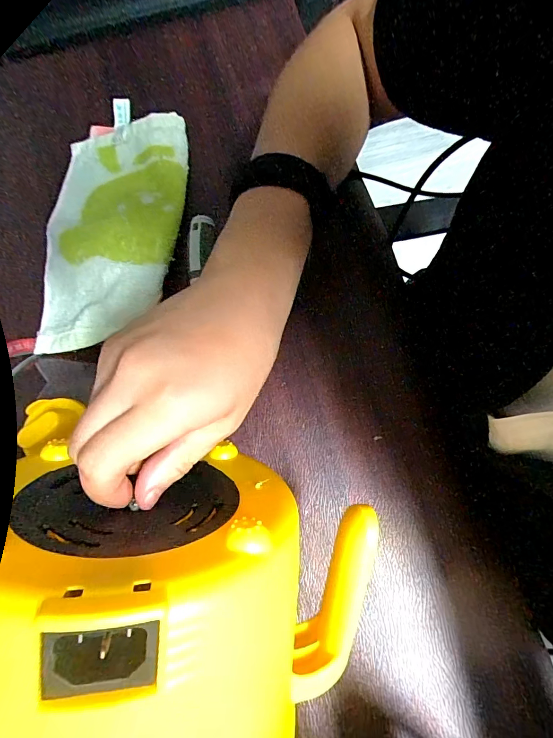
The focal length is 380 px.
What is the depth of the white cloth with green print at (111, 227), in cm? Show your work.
Endpoints: (127, 98), (62, 353)
True size ≈ 25.3 cm
Size in the image = sqrt((127 - 62)^2 + (353 - 98)^2) = 263 px
Depth = focal length * true size / size in the image = 380 * 25.3 / 263 = 36.6 cm
